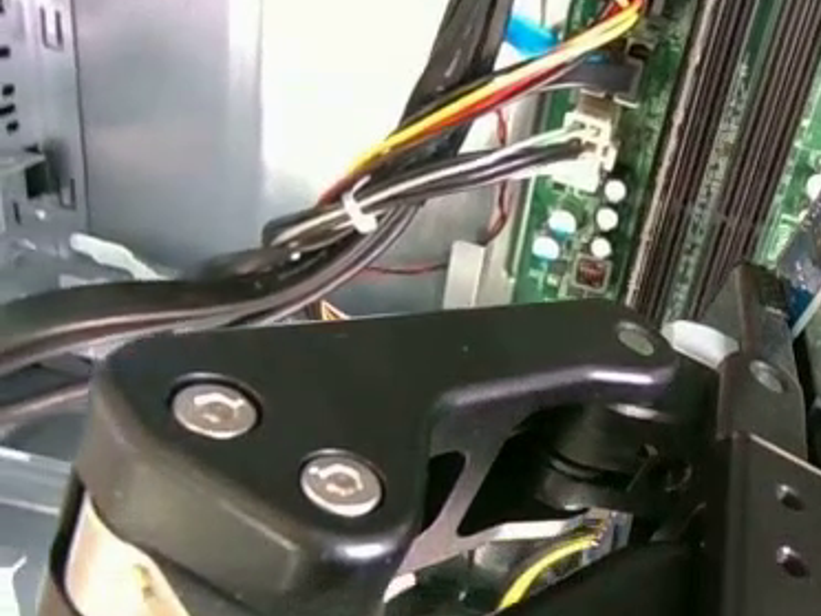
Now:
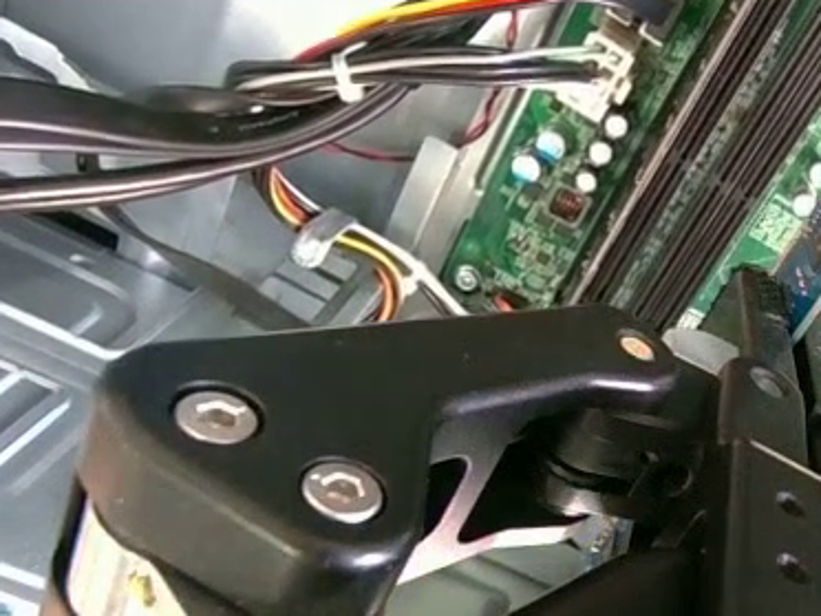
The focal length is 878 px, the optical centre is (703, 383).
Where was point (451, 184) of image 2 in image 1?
[486, 279]
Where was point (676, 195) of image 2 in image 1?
[688, 239]
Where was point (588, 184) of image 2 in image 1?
[603, 249]
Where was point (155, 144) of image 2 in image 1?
[211, 311]
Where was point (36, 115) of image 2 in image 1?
[107, 312]
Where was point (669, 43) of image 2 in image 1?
[646, 101]
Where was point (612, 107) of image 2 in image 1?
[605, 174]
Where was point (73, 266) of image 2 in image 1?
hidden
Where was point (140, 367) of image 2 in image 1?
on the gripper
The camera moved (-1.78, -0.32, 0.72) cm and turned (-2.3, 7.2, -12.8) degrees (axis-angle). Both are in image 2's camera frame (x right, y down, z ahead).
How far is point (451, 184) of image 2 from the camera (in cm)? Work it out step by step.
In image 1: (486, 279)
Lens distortion: small
With the camera's turn undone = (486, 279) rotated by (2.3, -7.2, 12.8) degrees = (398, 178)
Parallax in x = 398 − 451 = -53 px
Pixels from centre = 398 − 703 = -305 px
Depth = (focal length × move right − pixels from centre × move ahead) ÷ parallax = (878 × (-1.78) − (-305) × 0.72) ÷ (-53) = (-1562.84 − (-219.6)) ÷ (-53) = -1343.24 ÷ (-53) = 25.3 cm
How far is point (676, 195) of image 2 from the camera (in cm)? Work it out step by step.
In image 1: (688, 239)
Lens distortion: small
With the camera's turn undone = (688, 239) rotated by (2.3, -7.2, 12.8) degrees = (614, 189)
Parallax in x = 614 − 676 = -62 px
Pixels from centre = 614 − 703 = -89 px
Depth = (focal length × move right − pixels from centre × move ahead) ÷ parallax = (878 × (-1.78) − (-89) × 0.72) ÷ (-62) = (-1562.84 − (-64.08)) ÷ (-62) = -1498.76 ÷ (-62) = 24.2 cm
